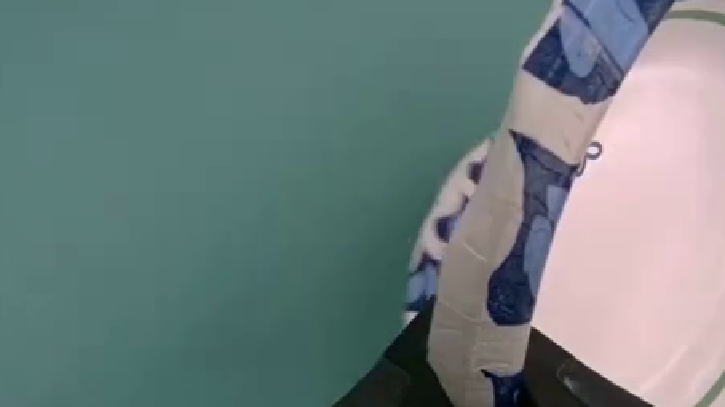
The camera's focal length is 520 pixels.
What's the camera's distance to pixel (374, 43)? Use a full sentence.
Pixel (374, 43) is at a depth of 23.3 cm.

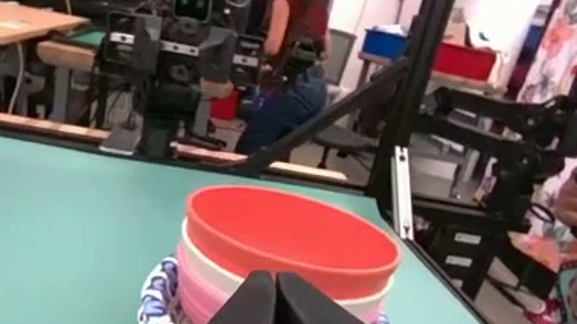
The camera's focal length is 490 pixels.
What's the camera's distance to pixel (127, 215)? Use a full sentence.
Pixel (127, 215) is at a depth of 55.4 cm.

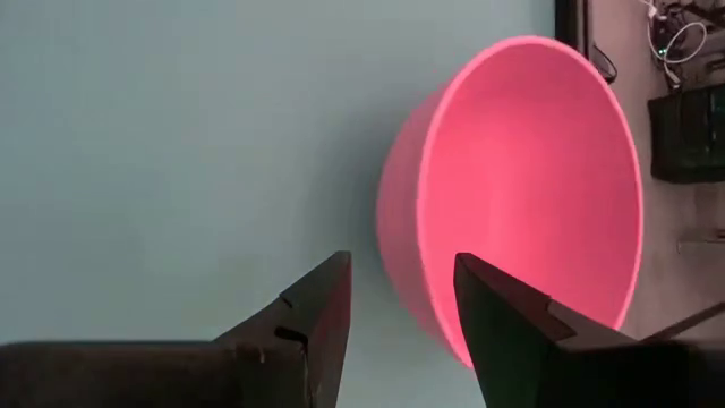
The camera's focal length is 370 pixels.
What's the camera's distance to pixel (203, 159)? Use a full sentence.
Pixel (203, 159) is at a depth of 14.5 cm.

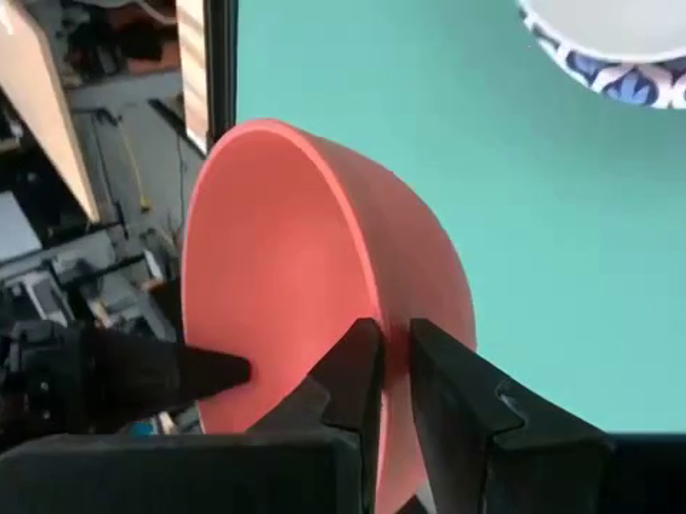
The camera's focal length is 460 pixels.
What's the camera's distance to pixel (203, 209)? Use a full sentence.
Pixel (203, 209) is at a depth of 18.5 cm.

